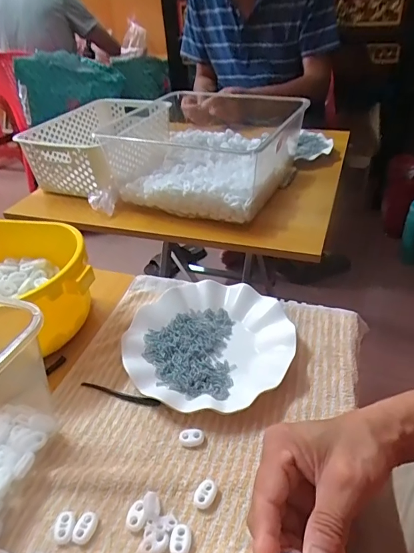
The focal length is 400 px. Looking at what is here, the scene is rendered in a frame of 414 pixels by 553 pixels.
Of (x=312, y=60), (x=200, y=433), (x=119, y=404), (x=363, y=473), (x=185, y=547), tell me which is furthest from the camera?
(x=312, y=60)

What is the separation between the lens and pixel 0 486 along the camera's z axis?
31.5cm

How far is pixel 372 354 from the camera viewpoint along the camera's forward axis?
110.1 cm

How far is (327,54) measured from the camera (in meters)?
1.180

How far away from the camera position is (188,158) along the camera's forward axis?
0.791 meters

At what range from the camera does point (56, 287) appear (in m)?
0.409

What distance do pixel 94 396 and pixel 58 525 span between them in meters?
0.123

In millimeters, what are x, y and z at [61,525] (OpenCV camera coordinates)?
(-112, 192, 313)

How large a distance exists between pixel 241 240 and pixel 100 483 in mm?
410

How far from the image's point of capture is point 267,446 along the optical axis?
282 millimetres

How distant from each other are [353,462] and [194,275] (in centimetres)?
106.1

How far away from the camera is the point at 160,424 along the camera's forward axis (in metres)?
0.382

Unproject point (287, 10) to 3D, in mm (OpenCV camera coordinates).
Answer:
(237, -784, 1188)

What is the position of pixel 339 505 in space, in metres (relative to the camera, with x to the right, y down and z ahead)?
(0.082, 0.142, 0.249)

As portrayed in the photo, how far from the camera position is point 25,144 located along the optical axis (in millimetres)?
763

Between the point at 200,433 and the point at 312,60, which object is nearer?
the point at 200,433

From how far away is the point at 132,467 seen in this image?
34.8 cm

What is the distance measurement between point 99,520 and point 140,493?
36mm

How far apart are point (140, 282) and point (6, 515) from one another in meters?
0.305

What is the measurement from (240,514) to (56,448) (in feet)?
0.574

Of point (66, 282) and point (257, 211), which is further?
point (257, 211)

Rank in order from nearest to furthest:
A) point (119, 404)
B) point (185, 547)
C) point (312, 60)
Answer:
1. point (185, 547)
2. point (119, 404)
3. point (312, 60)

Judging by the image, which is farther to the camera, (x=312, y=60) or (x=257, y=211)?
(x=312, y=60)
